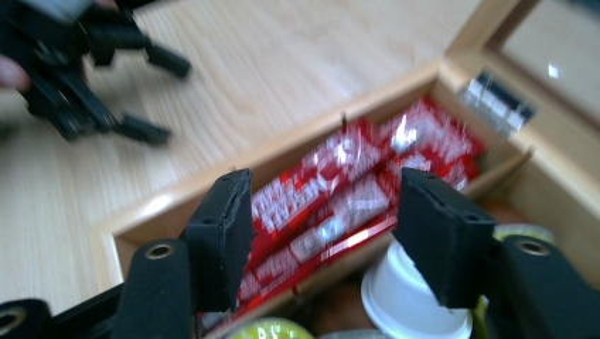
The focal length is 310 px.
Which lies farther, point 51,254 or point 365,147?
point 51,254

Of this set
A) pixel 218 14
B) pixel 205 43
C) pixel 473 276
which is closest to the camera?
pixel 473 276

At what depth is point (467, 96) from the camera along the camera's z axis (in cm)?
18.1

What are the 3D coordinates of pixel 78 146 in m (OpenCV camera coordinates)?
(-0.200, -0.022, 0.277)

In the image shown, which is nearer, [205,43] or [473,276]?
[473,276]

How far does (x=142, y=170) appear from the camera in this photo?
259 millimetres

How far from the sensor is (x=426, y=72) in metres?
0.190

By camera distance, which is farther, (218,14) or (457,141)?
(218,14)

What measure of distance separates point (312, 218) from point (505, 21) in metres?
0.151

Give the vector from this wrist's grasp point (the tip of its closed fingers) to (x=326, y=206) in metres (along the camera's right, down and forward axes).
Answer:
(0.005, 0.010, 0.044)

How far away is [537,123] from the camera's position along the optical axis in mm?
162

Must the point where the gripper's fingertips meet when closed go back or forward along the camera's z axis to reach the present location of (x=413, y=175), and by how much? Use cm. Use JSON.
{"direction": "back", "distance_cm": 1.9}

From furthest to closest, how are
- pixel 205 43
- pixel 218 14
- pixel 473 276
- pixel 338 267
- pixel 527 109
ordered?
pixel 218 14 > pixel 205 43 > pixel 527 109 > pixel 338 267 > pixel 473 276

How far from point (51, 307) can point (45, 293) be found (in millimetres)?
12

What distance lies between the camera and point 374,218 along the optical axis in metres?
0.151

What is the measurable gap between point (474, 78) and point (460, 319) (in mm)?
134

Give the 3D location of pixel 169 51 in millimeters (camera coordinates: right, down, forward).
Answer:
(-123, -113, 289)

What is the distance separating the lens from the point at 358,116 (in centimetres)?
18.1

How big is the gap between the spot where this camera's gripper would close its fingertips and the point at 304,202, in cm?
4.9

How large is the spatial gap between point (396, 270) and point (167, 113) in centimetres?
24.5

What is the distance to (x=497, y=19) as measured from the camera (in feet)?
0.551

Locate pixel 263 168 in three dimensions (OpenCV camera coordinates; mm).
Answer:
(-20, -1, 173)

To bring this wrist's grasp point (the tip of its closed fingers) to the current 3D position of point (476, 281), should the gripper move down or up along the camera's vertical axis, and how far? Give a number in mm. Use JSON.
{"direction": "down", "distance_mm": 18}

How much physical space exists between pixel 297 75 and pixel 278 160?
15.1 centimetres

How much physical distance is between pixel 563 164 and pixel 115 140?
32.5 cm

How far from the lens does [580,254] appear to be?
6.03 inches

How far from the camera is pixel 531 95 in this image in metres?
0.164
